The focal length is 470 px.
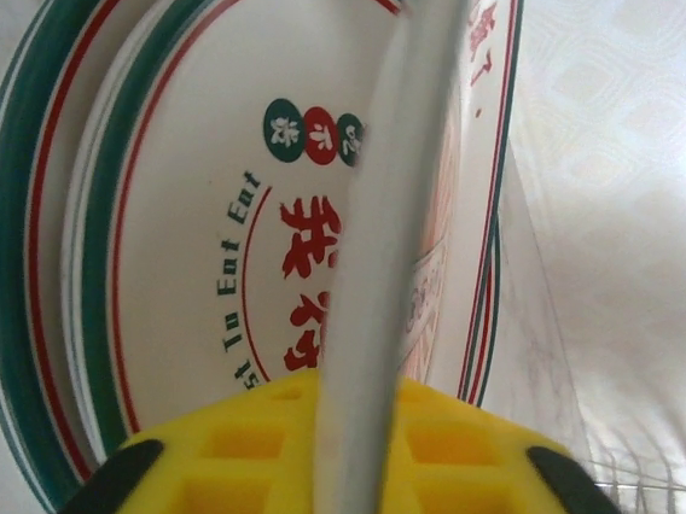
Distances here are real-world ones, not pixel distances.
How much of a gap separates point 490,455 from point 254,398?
38mm

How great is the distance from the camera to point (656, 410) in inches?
17.88

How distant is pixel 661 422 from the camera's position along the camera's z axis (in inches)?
18.25

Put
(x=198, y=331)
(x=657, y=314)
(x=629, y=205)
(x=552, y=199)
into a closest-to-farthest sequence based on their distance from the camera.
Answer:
1. (x=198, y=331)
2. (x=629, y=205)
3. (x=552, y=199)
4. (x=657, y=314)

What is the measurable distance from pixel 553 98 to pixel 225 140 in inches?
10.37

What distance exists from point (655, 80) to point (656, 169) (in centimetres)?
6.0

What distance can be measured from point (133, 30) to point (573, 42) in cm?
26.9

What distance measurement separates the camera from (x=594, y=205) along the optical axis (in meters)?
0.34

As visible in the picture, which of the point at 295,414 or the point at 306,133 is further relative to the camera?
the point at 306,133

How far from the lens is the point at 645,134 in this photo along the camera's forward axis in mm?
289

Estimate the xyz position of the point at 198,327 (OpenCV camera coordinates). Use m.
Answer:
(-0.031, 0.015, 0.103)

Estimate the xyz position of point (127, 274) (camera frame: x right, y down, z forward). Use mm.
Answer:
(-40, 3, 88)

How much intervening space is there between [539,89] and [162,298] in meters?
0.29

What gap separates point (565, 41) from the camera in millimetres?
275

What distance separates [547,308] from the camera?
41.2 cm

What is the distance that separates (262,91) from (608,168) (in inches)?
11.06

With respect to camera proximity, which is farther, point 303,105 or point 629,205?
point 629,205

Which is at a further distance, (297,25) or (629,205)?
(629,205)

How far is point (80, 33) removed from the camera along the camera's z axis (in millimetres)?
80

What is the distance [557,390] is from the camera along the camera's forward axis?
1.451 ft

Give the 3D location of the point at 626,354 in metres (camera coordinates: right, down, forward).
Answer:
(0.253, 0.087, 0.422)

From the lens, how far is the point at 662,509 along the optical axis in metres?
0.56

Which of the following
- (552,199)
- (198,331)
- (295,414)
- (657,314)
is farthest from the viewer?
(657,314)
